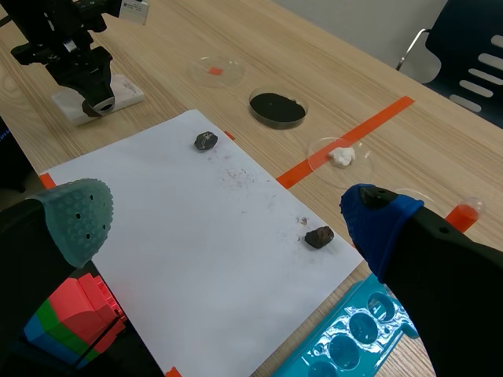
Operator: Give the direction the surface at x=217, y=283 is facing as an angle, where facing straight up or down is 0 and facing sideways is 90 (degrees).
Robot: About 1 deg.
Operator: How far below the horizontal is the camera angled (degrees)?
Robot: About 52 deg.
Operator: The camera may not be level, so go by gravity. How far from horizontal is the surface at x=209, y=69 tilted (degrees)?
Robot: About 0 deg.
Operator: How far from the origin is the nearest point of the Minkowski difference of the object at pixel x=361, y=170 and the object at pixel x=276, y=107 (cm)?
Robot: About 4 cm.
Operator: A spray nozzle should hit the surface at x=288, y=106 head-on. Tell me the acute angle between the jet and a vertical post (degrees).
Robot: About 4 deg.
